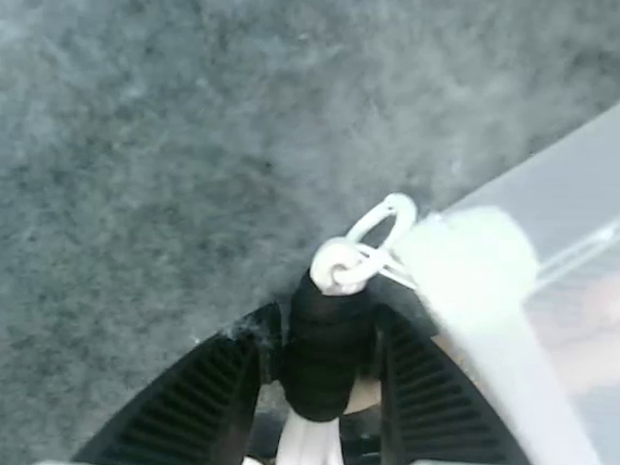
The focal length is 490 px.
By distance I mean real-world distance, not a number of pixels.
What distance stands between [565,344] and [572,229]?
33mm

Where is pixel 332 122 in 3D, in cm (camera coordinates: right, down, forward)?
(0.6, -2.7, 12.1)

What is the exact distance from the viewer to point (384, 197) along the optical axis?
0.125 meters

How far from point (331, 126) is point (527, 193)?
0.173 feet

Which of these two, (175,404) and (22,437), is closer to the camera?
(175,404)

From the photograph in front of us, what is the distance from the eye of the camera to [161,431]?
0.285 feet

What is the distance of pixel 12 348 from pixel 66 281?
26 millimetres

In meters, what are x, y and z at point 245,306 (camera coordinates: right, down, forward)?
(-0.017, 0.020, 0.132)

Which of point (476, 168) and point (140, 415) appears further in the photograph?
point (476, 168)

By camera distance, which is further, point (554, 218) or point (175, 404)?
point (554, 218)

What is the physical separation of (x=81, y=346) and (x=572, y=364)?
0.136 metres

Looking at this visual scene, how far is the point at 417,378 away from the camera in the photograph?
10.2cm

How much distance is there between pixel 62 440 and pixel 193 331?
52 millimetres

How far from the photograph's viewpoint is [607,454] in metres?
0.142

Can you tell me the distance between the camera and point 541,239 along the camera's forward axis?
12.7 centimetres

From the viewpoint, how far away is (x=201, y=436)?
3.45 inches

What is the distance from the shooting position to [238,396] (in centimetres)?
9.9

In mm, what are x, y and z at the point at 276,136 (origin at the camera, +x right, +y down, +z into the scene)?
(-8, -24, 121)

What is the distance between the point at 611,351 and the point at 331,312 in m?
0.082

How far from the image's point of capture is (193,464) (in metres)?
0.082

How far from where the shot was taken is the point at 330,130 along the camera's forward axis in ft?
0.398
